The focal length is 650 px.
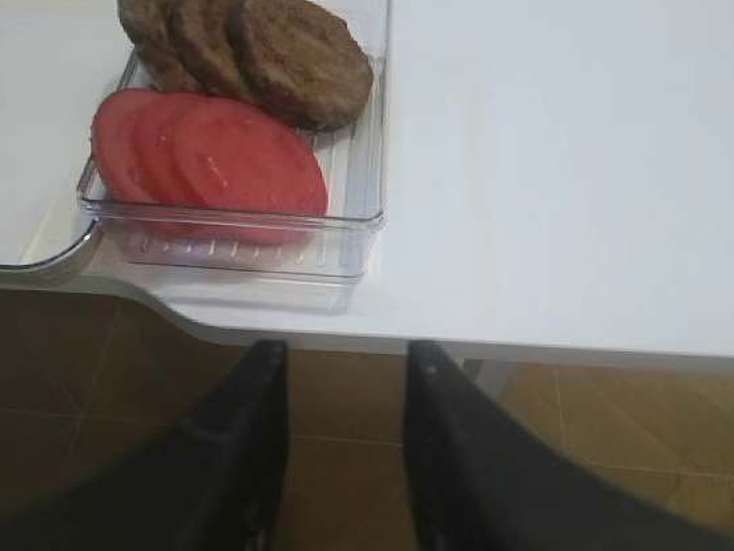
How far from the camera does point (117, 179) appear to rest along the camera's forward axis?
0.949 ft

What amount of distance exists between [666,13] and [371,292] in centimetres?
31.1

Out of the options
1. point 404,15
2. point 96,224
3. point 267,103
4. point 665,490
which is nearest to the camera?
point 96,224

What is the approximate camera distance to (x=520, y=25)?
0.44 metres

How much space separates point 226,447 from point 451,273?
0.26m

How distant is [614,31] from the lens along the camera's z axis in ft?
1.44

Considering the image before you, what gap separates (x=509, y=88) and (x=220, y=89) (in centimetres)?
17.9

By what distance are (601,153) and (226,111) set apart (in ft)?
0.69

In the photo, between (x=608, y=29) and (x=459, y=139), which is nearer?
(x=459, y=139)

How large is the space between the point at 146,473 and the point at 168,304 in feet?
0.80

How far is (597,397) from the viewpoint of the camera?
1.16 metres

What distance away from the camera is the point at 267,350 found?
0.11 meters

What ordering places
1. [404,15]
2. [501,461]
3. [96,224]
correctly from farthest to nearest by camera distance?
1. [404,15]
2. [96,224]
3. [501,461]

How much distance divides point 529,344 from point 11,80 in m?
0.34

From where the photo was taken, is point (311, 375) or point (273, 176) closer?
point (273, 176)

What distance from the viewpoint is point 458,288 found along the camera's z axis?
0.32m

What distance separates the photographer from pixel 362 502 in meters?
1.04

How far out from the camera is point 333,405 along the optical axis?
3.694 feet

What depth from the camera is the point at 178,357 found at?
1169mm

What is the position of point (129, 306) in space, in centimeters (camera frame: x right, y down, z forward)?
(-45.4, 6.0, 123.6)

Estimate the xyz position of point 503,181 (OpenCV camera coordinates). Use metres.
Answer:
(0.075, -0.052, 0.360)

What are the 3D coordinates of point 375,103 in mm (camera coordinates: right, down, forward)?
(5, -102, 382)
